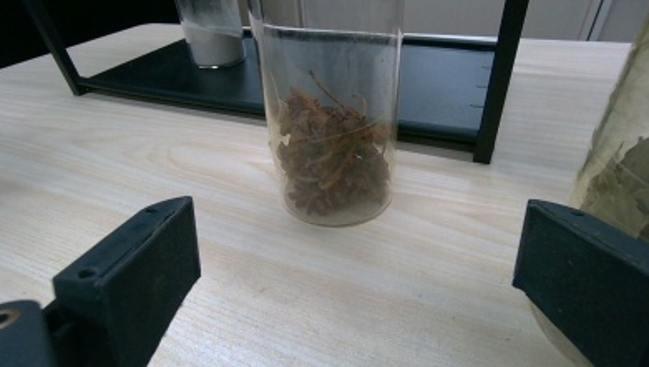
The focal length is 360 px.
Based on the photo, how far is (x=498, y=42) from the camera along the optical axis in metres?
0.18

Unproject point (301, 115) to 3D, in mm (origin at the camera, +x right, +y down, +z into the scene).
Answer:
(-10, -29, 156)

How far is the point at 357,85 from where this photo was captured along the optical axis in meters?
0.15

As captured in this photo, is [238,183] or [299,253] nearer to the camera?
[299,253]

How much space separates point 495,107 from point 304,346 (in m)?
0.16

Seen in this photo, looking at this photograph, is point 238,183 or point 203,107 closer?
point 238,183

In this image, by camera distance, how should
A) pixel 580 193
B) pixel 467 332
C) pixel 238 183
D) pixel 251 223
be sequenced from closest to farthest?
pixel 580 193 → pixel 467 332 → pixel 251 223 → pixel 238 183

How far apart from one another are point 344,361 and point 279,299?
38 mm

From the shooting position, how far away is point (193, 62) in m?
0.40

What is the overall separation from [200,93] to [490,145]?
24.6 centimetres

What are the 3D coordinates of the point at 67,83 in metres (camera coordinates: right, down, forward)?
(-0.285, -0.110, 0.395)

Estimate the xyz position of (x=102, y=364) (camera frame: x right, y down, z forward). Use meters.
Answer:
(-0.038, 0.031, 0.060)

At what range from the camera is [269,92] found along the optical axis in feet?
0.53

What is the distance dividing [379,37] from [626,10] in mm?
1584

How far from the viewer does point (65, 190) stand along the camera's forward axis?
0.753 feet

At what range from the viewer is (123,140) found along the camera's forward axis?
0.914 ft

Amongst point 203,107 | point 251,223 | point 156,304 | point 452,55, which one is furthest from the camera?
point 452,55

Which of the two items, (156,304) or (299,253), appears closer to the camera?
(156,304)

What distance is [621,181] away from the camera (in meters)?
0.10

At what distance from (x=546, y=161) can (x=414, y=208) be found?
0.10 m

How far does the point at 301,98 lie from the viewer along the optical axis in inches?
6.00

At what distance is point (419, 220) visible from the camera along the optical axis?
0.19 metres

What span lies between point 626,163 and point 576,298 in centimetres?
4.3
